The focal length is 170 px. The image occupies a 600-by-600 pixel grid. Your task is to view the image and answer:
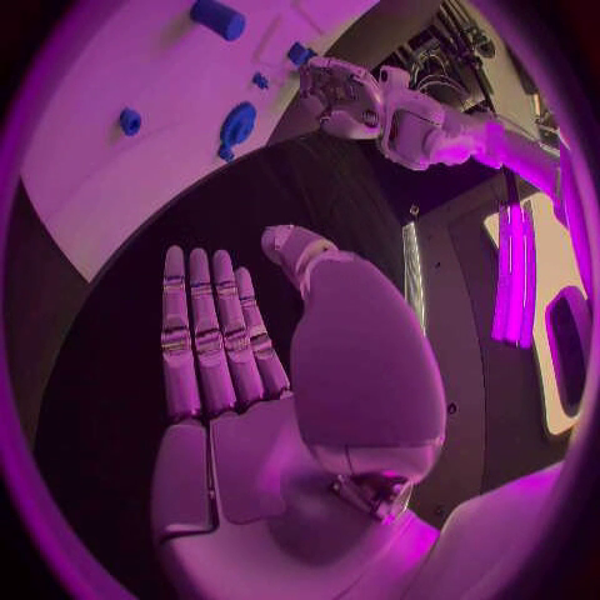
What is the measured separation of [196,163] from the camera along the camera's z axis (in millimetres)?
179

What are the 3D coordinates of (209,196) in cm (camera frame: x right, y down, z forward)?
(-14.4, -13.4, 23.9)

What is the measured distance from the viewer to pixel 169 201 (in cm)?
18.1

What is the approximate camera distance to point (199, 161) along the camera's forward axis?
0.182m

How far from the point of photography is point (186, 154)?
0.488 ft

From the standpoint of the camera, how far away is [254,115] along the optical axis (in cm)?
18.2

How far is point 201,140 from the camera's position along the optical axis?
0.504 ft

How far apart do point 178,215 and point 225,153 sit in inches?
3.98

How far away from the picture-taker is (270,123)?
0.264m

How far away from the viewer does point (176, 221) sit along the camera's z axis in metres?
0.198

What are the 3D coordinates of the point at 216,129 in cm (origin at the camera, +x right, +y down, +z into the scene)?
(-10.2, -17.3, 16.0)

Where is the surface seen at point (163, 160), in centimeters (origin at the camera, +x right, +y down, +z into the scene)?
(-14.0, -11.6, 12.1)

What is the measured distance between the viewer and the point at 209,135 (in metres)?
0.158
